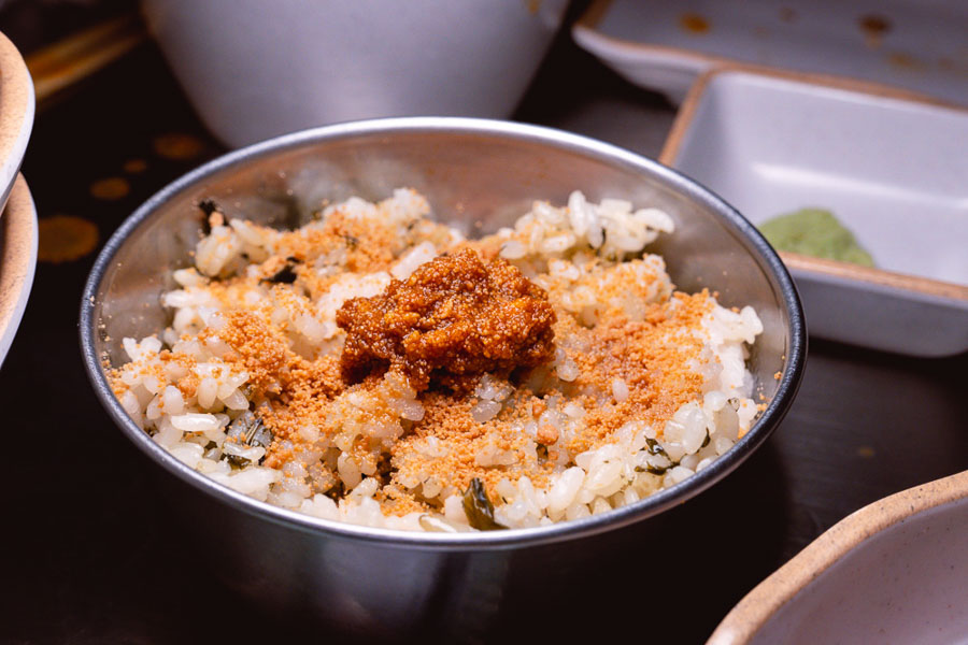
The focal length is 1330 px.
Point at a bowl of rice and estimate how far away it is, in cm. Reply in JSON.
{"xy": [436, 359], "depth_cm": 21.7}
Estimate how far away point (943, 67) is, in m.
0.361
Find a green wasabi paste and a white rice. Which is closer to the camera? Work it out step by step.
Green wasabi paste: pixel (814, 237), depth ≈ 30.1 cm
White rice: pixel (397, 404), depth ≈ 21.6 cm
Compare the depths: 21.6 < 30.1
Closer to the camera: white rice
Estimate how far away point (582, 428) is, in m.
0.219
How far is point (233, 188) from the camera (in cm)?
24.8
